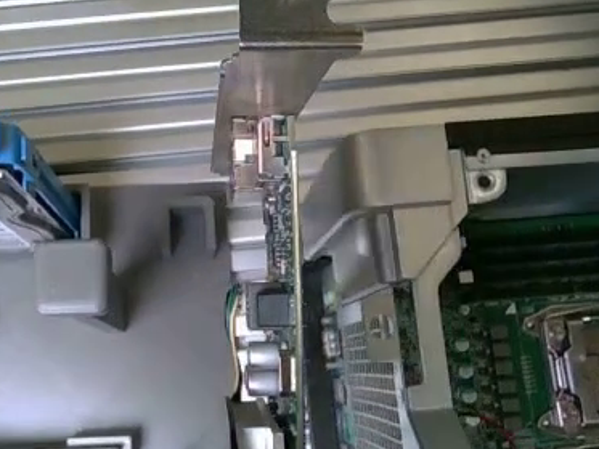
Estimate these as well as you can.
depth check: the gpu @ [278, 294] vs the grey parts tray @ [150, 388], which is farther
I'd go with the grey parts tray.
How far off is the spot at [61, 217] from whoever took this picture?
About 31.6 centimeters from the camera.
